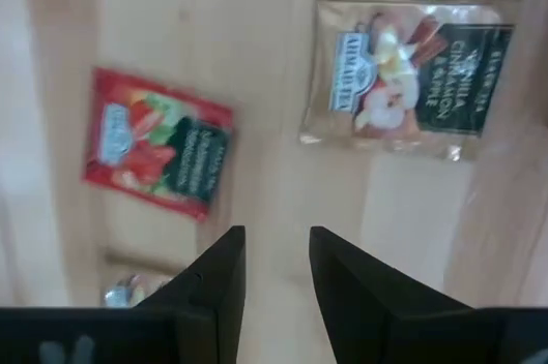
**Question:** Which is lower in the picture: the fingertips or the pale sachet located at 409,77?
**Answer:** The fingertips.

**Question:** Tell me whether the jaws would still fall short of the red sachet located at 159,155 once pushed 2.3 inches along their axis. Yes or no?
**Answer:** Yes.

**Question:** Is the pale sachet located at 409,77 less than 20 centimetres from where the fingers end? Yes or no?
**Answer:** Yes.

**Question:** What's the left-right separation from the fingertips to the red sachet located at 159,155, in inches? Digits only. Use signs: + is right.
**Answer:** -2

